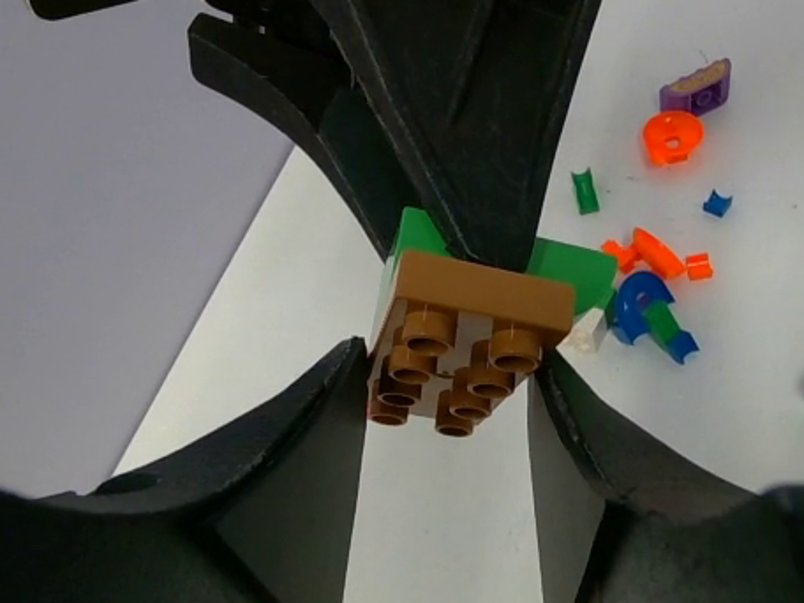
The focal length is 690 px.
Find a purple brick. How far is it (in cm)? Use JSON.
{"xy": [699, 92], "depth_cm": 55.4}
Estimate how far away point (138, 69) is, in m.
0.495
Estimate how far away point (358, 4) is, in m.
0.145
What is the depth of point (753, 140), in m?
0.548
